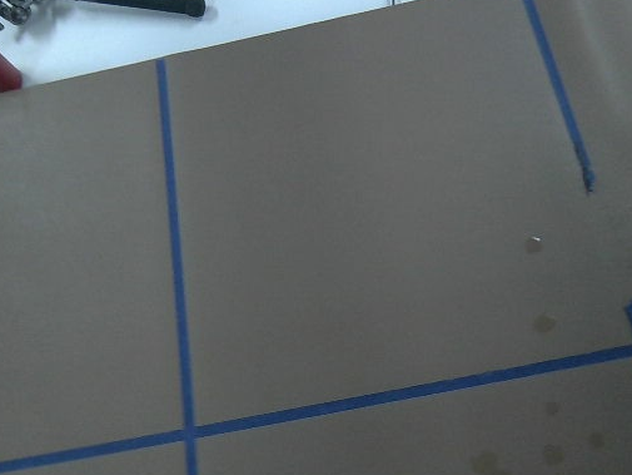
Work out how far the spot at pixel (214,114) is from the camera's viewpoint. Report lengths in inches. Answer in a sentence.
Relative to the camera, the spot at pixel (214,114) sits at a depth of 22.2 in.
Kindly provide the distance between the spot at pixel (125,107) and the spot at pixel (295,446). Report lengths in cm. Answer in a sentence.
In the real scene, the spot at pixel (125,107) and the spot at pixel (295,446) are separated by 35.2 cm, point to point.
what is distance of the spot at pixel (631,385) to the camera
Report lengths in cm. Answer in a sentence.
The estimated depth of the spot at pixel (631,385) from the camera is 48.8 cm.
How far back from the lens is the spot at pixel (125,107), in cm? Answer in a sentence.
Looking through the camera, the spot at pixel (125,107) is about 56.6 cm away.
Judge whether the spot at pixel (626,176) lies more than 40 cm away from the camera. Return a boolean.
True
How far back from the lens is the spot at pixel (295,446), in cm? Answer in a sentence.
The spot at pixel (295,446) lies at roughly 47.6 cm from the camera.
